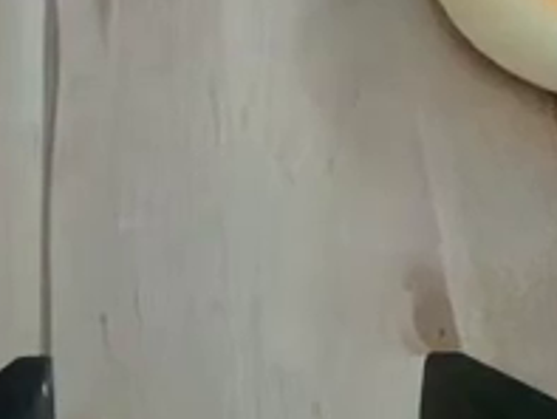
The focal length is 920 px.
Query: Which is the more distant of point (x=35, y=324) and point (x=26, y=75)?
Result: point (x=26, y=75)
Query: Please estimate how far point (x=213, y=43) lies from point (x=357, y=111).
Result: 39 millimeters
Query: Tell me if point (x=357, y=111) is nearer to the camera than 400 millimeters. Answer yes or no.
Result: yes
